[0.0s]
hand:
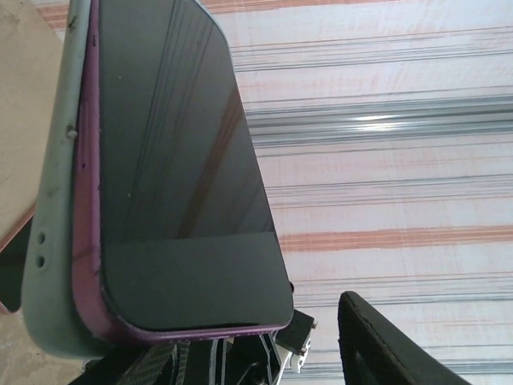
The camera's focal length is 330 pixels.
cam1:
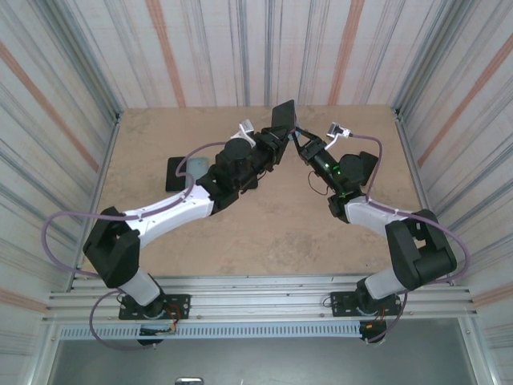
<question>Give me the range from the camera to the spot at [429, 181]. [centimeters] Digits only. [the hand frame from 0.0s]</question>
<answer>67.8</answer>
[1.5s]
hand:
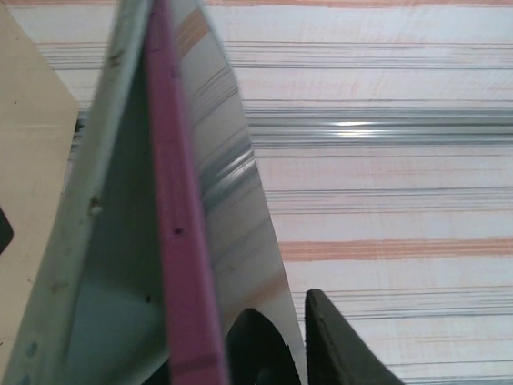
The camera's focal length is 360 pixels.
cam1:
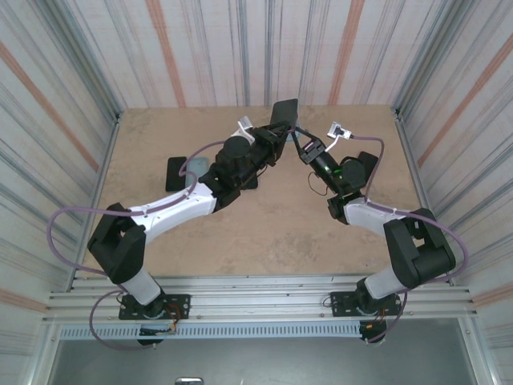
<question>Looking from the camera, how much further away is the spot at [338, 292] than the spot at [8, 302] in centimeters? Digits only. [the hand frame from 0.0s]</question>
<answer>23.1</answer>
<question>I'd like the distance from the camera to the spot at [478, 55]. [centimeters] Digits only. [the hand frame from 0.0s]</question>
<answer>57.3</answer>
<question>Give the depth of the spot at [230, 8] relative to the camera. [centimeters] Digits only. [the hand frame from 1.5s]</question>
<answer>48.6</answer>
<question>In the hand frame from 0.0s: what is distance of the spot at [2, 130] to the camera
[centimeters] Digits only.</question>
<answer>39.9</answer>
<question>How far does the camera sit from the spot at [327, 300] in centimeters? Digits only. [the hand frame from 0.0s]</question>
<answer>60.6</answer>
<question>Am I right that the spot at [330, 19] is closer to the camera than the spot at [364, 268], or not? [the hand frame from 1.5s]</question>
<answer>yep</answer>
